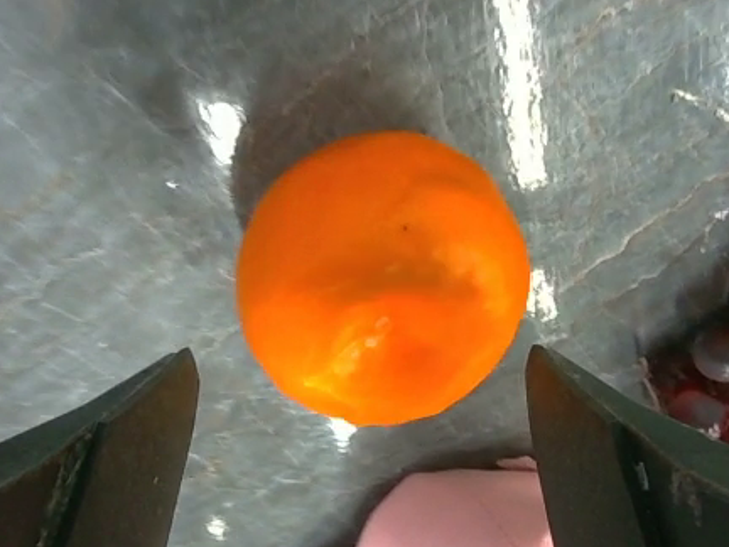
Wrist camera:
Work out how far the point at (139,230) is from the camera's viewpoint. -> About 7.8 inches from the camera.
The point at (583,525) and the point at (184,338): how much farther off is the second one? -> Around 4.6 inches, I think.
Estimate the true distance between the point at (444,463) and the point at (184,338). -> Roughly 5.3 inches in a straight line.
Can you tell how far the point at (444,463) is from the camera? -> 11.5 inches or so.
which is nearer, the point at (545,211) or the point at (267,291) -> Pretty sure it's the point at (267,291).
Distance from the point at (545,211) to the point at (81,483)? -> That's roughly 6.8 inches.
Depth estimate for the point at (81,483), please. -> It's 3.5 inches away.
